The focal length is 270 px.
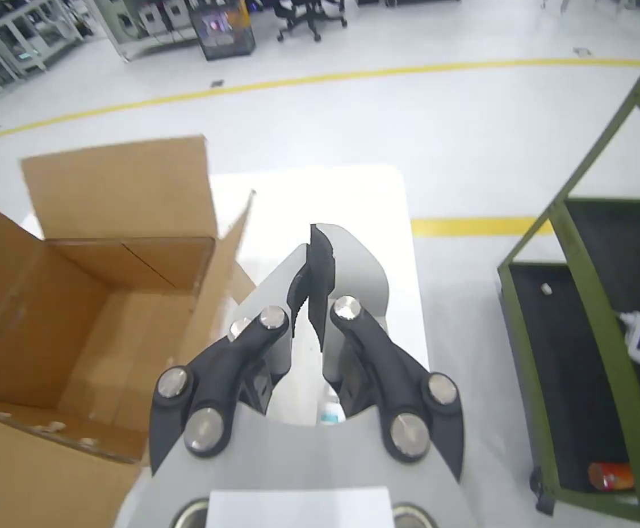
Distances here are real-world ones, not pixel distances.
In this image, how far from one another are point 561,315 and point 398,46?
238.4 cm

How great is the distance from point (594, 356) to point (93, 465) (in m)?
1.181

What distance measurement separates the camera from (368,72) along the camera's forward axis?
6.535 feet

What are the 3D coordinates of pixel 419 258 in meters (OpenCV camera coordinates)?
(0.416, -0.021, 1.172)

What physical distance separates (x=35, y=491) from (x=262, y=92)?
2382mm

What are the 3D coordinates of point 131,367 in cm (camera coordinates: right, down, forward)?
(-30.6, 16.8, 43.1)

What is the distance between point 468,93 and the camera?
1.717 meters

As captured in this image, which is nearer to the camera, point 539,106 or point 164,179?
point 164,179

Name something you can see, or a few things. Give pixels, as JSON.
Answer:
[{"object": "olive-green framed trolley", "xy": [521, 365]}]

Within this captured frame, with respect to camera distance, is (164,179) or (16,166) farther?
(16,166)

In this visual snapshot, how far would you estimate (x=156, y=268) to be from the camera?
42.8cm

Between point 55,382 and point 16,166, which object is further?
point 16,166

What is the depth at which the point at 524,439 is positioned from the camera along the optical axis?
2.719ft

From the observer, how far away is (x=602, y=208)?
2.113ft

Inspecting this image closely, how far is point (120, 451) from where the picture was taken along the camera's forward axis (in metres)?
0.248

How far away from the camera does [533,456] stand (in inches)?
31.63

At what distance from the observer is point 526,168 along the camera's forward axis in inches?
52.98

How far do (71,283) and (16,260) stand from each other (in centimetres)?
8.9
